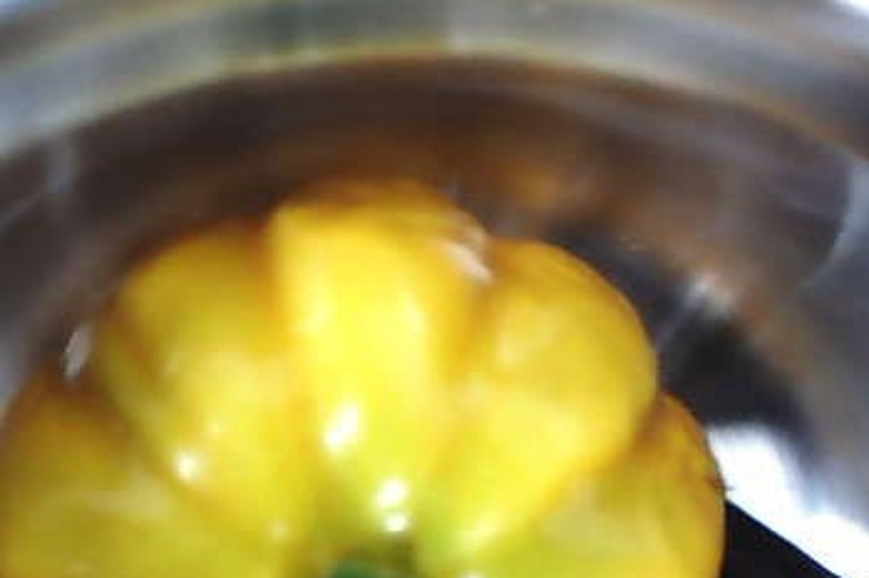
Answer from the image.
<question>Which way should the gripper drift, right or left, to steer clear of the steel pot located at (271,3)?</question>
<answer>right</answer>
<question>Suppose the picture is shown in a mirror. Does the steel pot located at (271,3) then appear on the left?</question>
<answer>no</answer>
